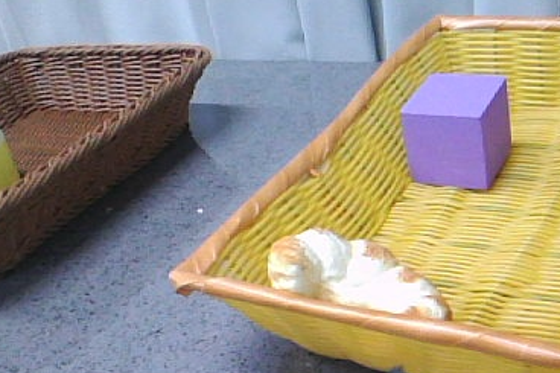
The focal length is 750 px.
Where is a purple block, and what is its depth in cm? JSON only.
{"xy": [458, 130], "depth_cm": 50.9}
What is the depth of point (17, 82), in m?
0.746
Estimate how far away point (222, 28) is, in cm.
86.9
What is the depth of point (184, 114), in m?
0.681
